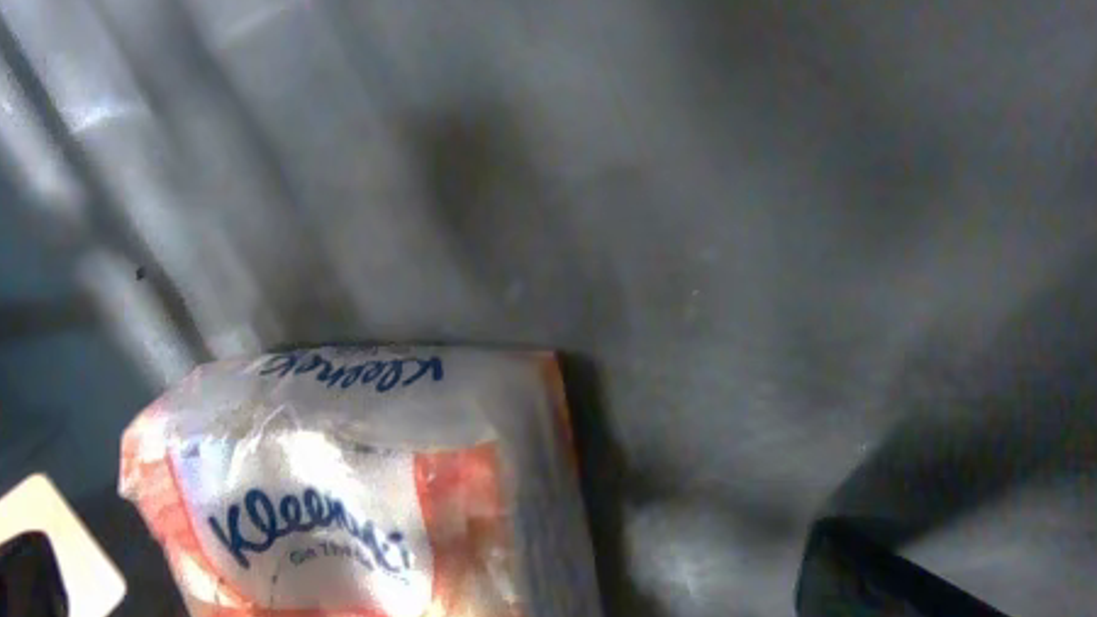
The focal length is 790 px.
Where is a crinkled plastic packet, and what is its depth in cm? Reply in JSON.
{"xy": [352, 474], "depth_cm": 8.6}
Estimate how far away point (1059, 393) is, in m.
0.077
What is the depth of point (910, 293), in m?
0.078
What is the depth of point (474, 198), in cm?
9.1
